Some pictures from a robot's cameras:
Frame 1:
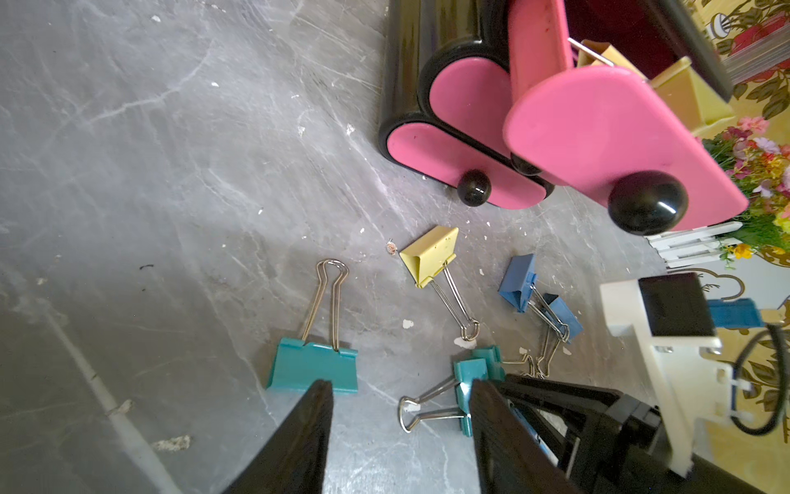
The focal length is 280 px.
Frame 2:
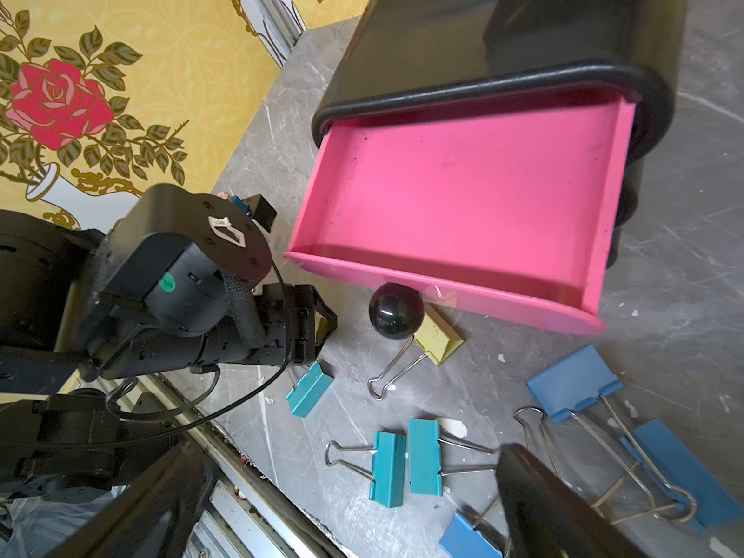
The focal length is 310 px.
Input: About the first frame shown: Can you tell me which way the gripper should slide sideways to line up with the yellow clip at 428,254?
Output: right
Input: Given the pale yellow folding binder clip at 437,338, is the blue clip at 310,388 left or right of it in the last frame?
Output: left
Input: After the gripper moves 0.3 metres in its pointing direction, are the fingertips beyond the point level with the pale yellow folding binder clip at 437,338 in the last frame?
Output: yep
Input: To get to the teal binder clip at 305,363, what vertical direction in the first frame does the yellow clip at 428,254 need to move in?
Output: down
